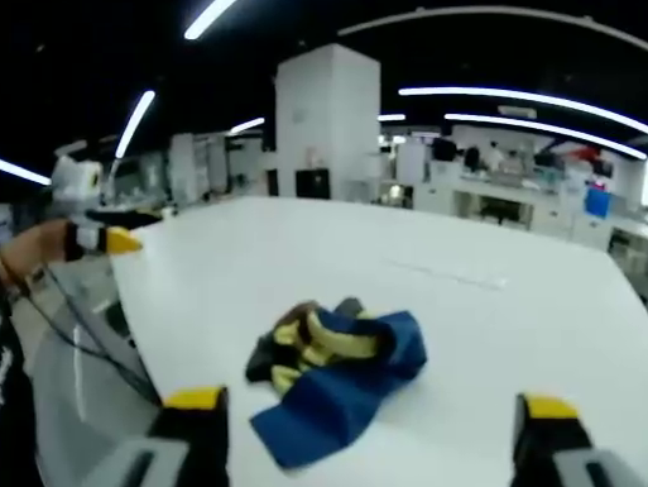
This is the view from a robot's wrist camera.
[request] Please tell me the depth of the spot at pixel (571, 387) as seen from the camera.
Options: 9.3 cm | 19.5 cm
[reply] 19.5 cm
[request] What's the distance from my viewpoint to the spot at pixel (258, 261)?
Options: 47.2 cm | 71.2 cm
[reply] 71.2 cm
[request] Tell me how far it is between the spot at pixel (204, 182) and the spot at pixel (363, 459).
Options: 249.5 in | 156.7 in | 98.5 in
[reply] 249.5 in
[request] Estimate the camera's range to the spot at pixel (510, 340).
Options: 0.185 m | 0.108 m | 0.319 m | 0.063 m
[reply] 0.319 m
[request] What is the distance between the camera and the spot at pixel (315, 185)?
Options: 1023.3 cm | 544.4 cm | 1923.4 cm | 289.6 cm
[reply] 289.6 cm
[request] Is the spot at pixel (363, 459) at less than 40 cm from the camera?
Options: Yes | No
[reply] Yes
